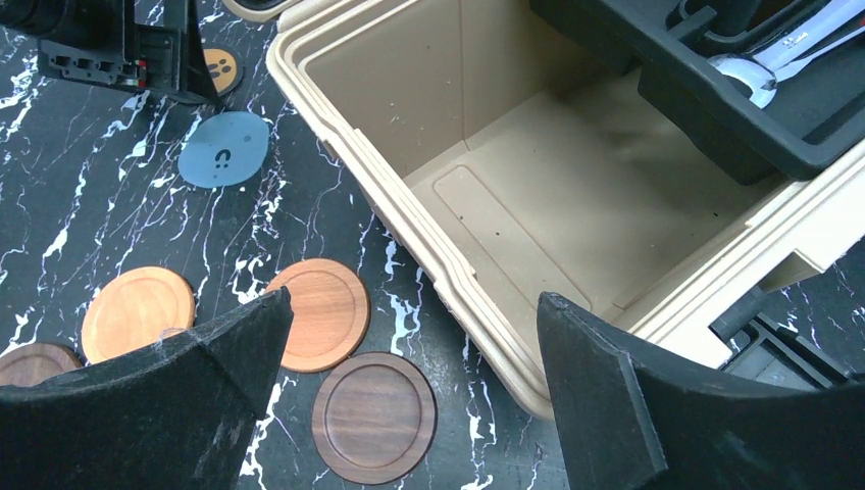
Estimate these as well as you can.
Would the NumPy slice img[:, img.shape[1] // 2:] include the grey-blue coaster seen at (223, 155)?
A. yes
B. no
B.
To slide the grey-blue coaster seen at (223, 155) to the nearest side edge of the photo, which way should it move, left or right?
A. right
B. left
B.
